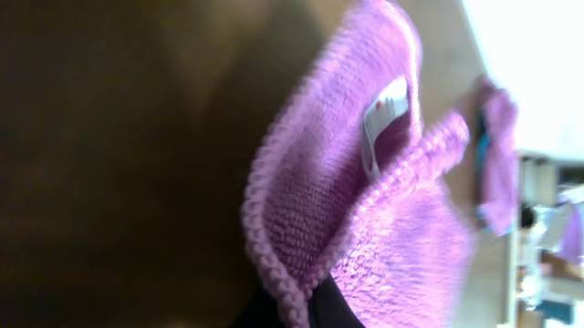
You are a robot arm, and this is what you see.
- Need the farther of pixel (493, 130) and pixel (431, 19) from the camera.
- pixel (493, 130)
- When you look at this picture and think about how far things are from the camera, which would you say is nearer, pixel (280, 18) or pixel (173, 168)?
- pixel (173, 168)
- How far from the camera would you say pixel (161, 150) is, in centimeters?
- 9.1 cm
